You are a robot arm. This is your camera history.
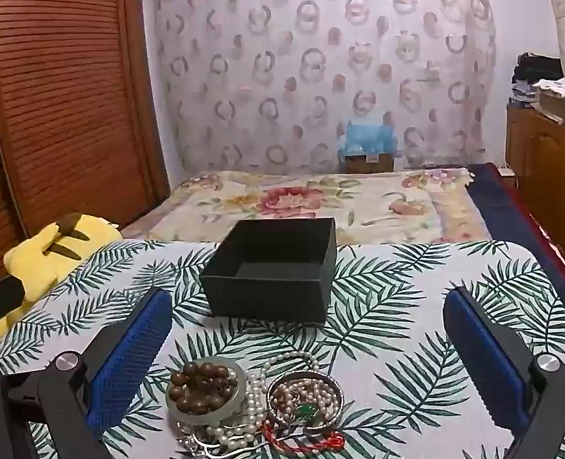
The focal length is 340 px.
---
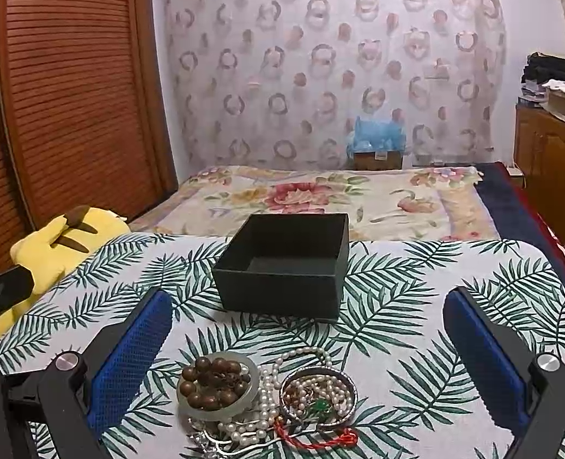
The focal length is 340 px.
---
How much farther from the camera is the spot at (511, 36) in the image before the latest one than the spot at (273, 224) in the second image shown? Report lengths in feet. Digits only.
3.6
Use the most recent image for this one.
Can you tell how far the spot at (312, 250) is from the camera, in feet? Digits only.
1.4
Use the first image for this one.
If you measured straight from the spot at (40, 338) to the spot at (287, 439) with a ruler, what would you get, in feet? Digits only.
1.1
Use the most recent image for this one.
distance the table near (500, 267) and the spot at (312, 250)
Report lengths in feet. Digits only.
0.8
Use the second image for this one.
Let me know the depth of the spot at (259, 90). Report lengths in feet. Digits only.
6.9
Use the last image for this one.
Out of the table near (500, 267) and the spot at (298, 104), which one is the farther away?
spot at (298, 104)
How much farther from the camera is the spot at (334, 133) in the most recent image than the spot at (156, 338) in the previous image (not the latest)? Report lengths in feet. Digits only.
6.7
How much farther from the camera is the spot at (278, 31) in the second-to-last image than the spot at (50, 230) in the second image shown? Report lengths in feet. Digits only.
4.0
